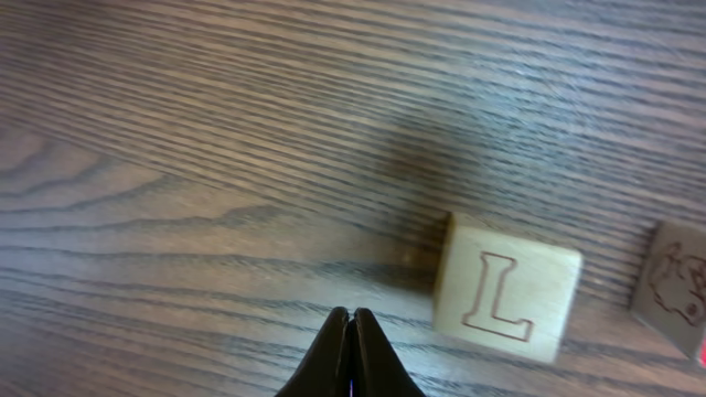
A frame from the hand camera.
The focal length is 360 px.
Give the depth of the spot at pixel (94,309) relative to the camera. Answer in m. It's 0.159 meters away.
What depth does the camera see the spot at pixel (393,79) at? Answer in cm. 12.1 centimeters.
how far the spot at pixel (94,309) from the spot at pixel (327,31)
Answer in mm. Best guess: 156 millimeters.
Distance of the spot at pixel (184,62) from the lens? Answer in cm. Its depth is about 13.9 centimeters.
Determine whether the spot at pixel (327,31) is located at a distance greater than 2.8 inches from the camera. yes
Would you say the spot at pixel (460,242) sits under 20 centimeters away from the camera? yes
